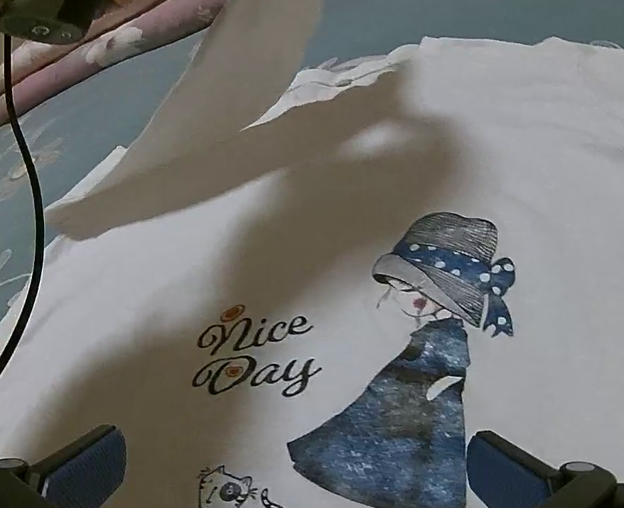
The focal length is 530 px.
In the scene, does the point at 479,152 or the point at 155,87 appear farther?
the point at 155,87

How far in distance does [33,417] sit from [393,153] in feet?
0.911

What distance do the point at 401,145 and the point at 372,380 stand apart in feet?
0.595

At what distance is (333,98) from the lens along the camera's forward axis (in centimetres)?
44.3

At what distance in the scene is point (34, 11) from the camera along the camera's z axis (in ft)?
0.692

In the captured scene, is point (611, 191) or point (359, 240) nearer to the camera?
point (611, 191)

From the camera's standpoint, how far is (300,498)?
0.178m

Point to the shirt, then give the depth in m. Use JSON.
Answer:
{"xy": [389, 263], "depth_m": 0.257}

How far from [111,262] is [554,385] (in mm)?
314

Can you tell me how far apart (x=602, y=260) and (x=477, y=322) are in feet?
0.208

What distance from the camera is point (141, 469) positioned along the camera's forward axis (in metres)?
0.215

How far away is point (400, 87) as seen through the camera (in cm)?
41.1

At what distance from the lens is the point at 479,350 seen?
0.655 feet

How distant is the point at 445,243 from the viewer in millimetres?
252

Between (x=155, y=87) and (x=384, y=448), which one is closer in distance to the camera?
(x=384, y=448)

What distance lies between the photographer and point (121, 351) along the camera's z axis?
0.941 ft

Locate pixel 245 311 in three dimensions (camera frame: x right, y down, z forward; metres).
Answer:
(-0.034, 0.029, 0.271)

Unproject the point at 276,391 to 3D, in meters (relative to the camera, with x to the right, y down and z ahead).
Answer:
(-0.015, 0.059, 0.223)
